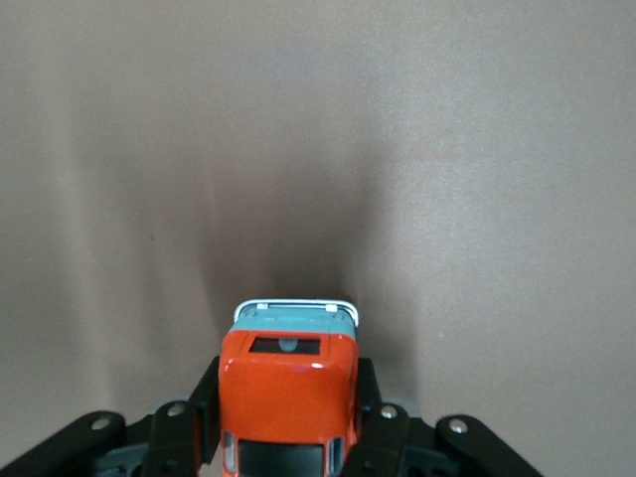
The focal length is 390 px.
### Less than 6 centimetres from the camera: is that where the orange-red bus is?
nope

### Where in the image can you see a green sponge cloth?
no green sponge cloth in view

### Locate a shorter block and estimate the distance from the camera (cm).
no shorter block in this image

